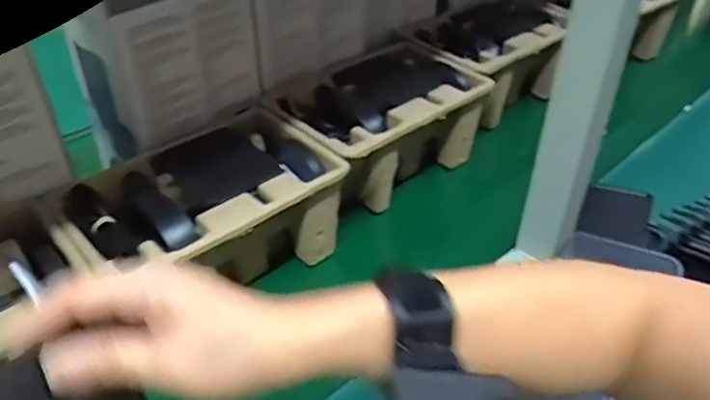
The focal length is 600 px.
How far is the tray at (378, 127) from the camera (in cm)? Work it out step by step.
Edge pixels: (263, 99), (493, 81)
Actual size ≈ 26.1 cm
Apparent size = sqrt((493 - 263)^2 + (99 - 81)^2) = 231 px
Distance = focal length * actual size / apparent size = 600 * 26.1 / 231 = 67.8 cm
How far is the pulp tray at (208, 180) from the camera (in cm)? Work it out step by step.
Edge pixels: (63, 198), (338, 226)
Actual size ≈ 25.1 cm
Apparent size = sqrt((338 - 63)^2 + (226 - 198)^2) = 276 px
Distance = focal length * actual size / apparent size = 600 * 25.1 / 276 = 54.6 cm
